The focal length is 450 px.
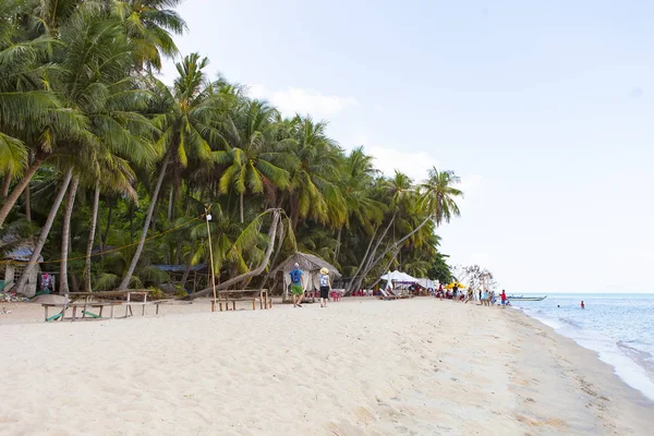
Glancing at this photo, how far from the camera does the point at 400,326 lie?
435 inches

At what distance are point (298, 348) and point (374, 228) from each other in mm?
30280

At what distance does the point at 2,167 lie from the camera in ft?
34.7

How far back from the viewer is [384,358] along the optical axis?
7.07m

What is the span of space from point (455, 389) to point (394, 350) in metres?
1.76

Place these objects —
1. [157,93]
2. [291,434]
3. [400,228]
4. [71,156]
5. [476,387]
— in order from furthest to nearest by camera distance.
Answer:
[400,228], [157,93], [71,156], [476,387], [291,434]

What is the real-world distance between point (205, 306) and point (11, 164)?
8.16 m

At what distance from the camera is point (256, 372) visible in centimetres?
540

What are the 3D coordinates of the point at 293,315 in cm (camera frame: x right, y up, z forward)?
(-89, -260, 1212)

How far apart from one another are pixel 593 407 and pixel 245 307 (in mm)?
12715

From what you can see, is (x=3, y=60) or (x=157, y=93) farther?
(x=157, y=93)

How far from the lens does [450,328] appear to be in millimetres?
13219

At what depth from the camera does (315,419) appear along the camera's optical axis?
4273mm

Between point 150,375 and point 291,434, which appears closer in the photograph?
point 291,434

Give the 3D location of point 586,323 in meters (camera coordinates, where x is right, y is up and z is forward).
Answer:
(16.97, -6.87, 29.70)

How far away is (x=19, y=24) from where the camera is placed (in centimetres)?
1658

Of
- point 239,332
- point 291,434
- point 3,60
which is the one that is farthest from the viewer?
point 3,60

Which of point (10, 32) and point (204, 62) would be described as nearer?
point (10, 32)

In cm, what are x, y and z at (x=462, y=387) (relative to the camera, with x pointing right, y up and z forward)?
(186, -232, 623)

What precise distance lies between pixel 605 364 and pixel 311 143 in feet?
60.8

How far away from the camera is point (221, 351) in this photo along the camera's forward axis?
623cm

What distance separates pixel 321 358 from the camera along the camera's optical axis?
6508 mm

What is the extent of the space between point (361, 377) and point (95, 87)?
12.5 metres
